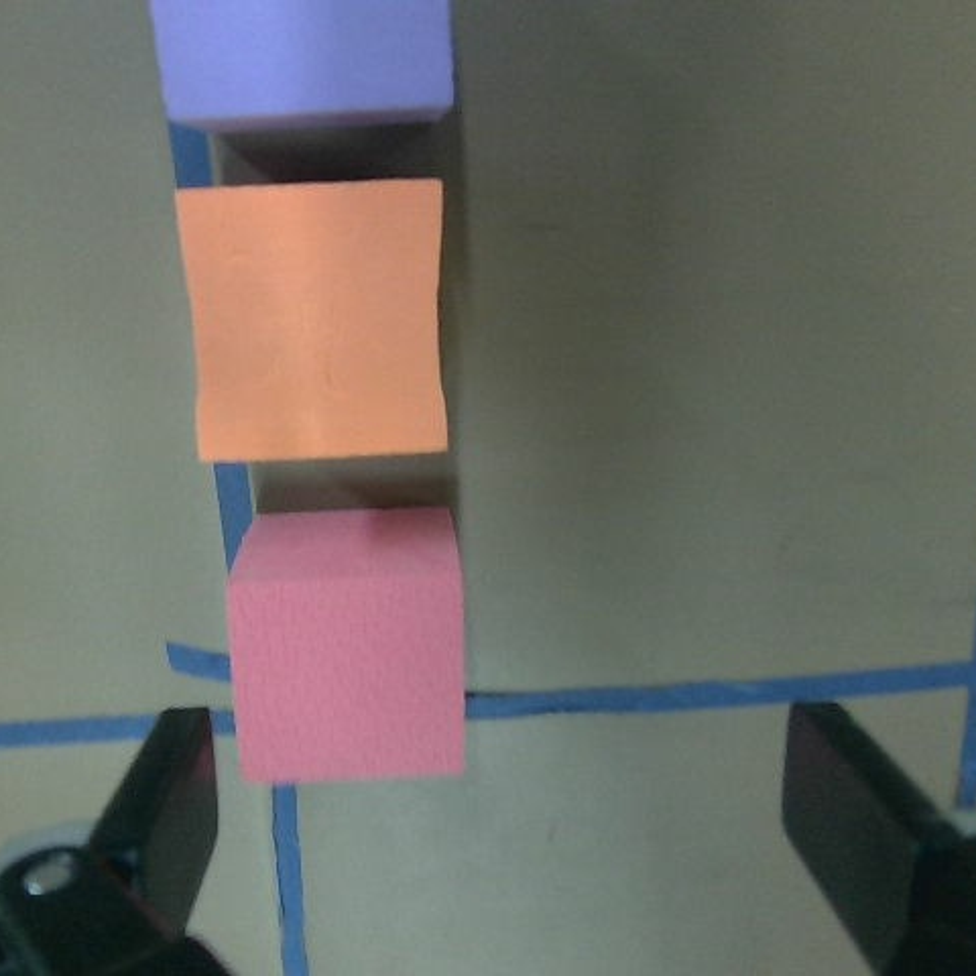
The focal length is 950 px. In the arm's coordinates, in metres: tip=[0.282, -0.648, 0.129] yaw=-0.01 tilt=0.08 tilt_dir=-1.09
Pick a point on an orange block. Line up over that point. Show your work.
Orange block: pixel (314, 275)
Spot straight below the gripper: (461, 488)
Gap right in the picture ≈ -0.035 m
Gap up in the picture ≈ 0.069 m
Picture right, in the arm's axes = (cos(yaw), sin(yaw)) = (cos(-0.01), sin(-0.01)) = (1.000, -0.010)
Picture up, in the arm's axes = (-sin(yaw), cos(yaw)) = (0.010, 1.000)
Move = gap right × picture right + gap up × picture up = -0.035 × (1.000, -0.010) + 0.069 × (0.010, 1.000) = (-0.034, 0.069) m
New position = tip + move = (0.282, -0.648) + (-0.034, 0.069) = (0.248, -0.579) m
Length of the move = √((-0.034)² + 0.069²) = 0.077 m
Lined up before the move (within 0.02 m)? 0.077 ≥ 0.02, so no
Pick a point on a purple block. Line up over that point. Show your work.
Purple block: pixel (249, 66)
Spot straight below the gripper: (461, 488)
Gap right in the picture ≈ -0.045 m
Gap up in the picture ≈ 0.111 m
Picture right, in the arm's axes = (cos(yaw), sin(yaw)) = (cos(-0.01), sin(-0.01)) = (1.000, -0.010)
Picture up, in the arm's axes = (-sin(yaw), cos(yaw)) = (0.010, 1.000)
Move = gap right × picture right + gap up × picture up = -0.045 × (1.000, -0.010) + 0.111 × (0.010, 1.000) = (-0.044, 0.111) m
New position = tip + move = (0.282, -0.648) + (-0.044, 0.111) = (0.238, -0.537) m
Length of the move = √((-0.044)² + 0.111²) = 0.119 m
Lined up before the move (within 0.02 m)? 0.119 ≥ 0.02, so no
